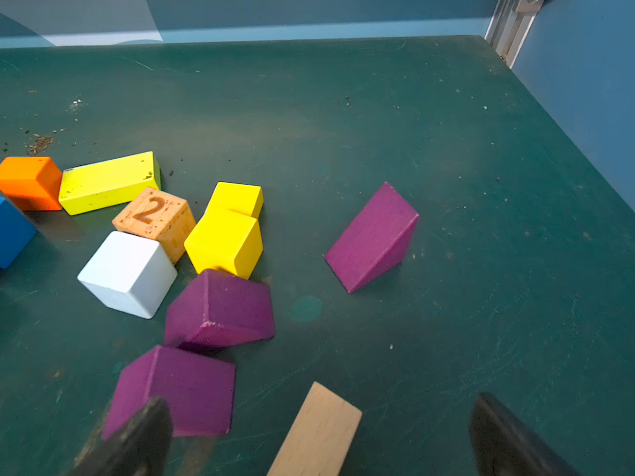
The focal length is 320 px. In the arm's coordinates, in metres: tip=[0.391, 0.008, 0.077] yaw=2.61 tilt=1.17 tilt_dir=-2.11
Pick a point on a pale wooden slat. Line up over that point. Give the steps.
Pale wooden slat: at (300, 461)
Going straight down, the gripper lands at: (311, 452)
Error right in the picture ~ -0.004 m
Error up in the picture ~ -0.003 m
Picture right, in the arm's axes = (cos(yaw), sin(yaw)) = (cos(2.61), sin(2.61)) = (-0.862, 0.507)
Picture up, in the arm's axes = (-sin(yaw), cos(yaw)) = (-0.507, -0.862)
Move = error right * picture right + error up * picture up = -0.004 * (-0.862, 0.507) + (-0.003) * (-0.507, -0.862) = (0.005, 0.001) m
Target = tip + move = (0.391, 0.008) + (0.005, 0.001) = (0.396, 0.009) m
Distance to move = sqrt(0.005**2 + 0.001**2) = 0.005 m
Already lined up (within 0.02 m)? 0.005 < 0.02, so yes
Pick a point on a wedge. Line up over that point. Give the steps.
Wedge: at (370, 238)
Going straight down, the gripper lands at: (311, 452)
Error right in the picture ~ 0.033 m
Error up in the picture ~ 0.097 m
Picture right, in the arm's axes = (cos(yaw), sin(yaw)) = (cos(2.61), sin(2.61)) = (-0.862, 0.507)
Picture up, in the arm's axes = (-sin(yaw), cos(yaw)) = (-0.507, -0.862)
Move = error right * picture right + error up * picture up = 0.033 * (-0.862, 0.507) + 0.097 * (-0.507, -0.862) = (-0.078, -0.067) m
Target = tip + move = (0.391, 0.008) + (-0.078, -0.067) = (0.313, -0.059) m
Distance to move = sqrt((-0.078)**2 + (-0.067)**2) = 0.103 m
Already lined up (within 0.02 m)? 0.103 >= 0.02, so no
